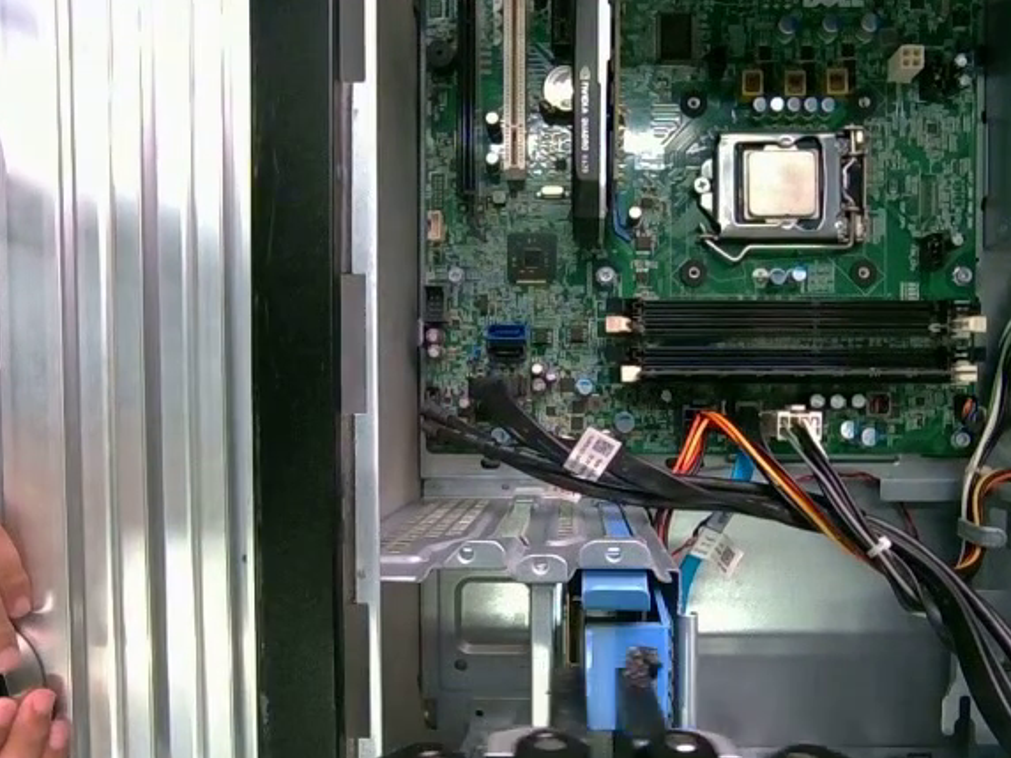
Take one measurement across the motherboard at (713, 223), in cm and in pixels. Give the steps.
True size: about 24.3 cm
Endpoints: (426, 223), (976, 223)
Size in the image = 976 - 426 = 550 px
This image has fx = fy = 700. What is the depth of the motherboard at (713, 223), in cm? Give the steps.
Depth = focal length * true size / size in the image = 700 * 24.3 / 550 = 30.9 cm
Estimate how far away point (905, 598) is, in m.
0.253
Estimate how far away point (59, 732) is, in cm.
33.8
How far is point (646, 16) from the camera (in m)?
0.308
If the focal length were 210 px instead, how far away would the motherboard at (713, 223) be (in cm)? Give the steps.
Depth = focal length * true size / size in the image = 210 * 24.3 / 550 = 9.3 cm
